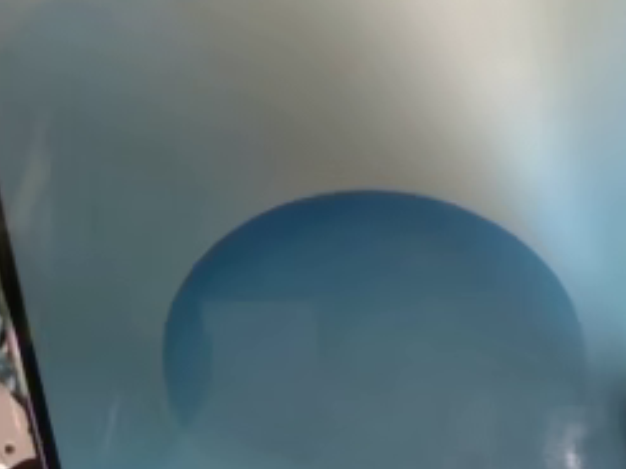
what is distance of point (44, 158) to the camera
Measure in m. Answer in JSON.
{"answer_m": 0.072}

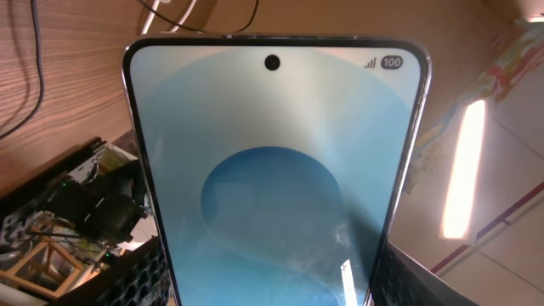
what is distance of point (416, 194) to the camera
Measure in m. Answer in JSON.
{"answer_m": 2.926}

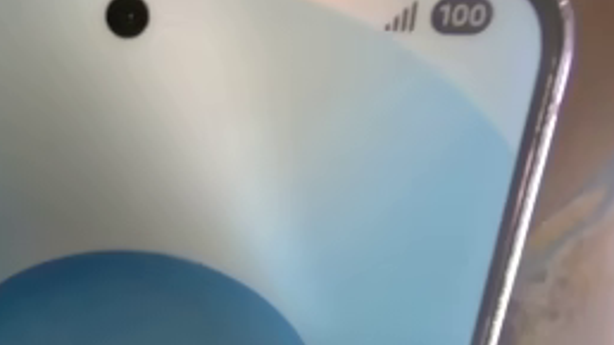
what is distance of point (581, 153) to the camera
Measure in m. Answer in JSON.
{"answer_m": 0.996}

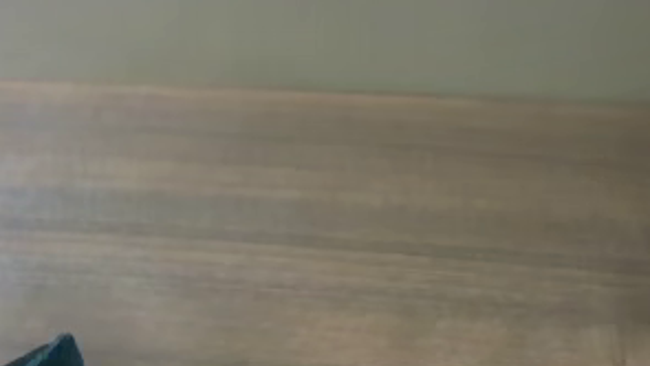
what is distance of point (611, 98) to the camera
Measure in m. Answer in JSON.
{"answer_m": 0.601}

